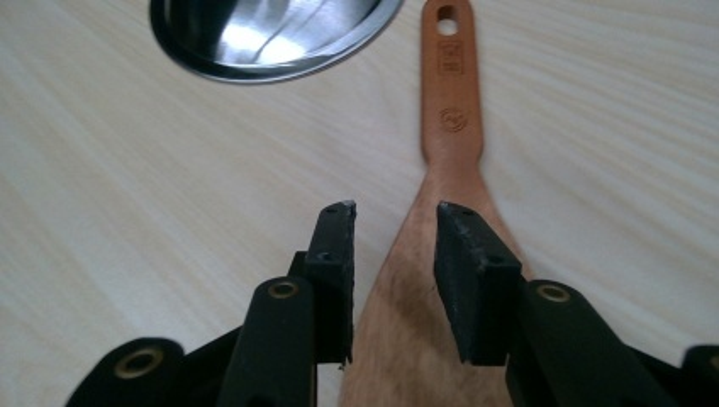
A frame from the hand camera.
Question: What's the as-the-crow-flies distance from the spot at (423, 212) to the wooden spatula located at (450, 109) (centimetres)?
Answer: About 4.8 cm

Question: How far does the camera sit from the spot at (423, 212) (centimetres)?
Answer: About 14.5 cm

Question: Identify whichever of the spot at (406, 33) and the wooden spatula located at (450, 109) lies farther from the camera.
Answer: The spot at (406, 33)

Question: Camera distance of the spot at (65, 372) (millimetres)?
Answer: About 140 mm

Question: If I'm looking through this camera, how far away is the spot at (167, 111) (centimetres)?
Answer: About 18.2 cm

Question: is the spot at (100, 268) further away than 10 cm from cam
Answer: Yep

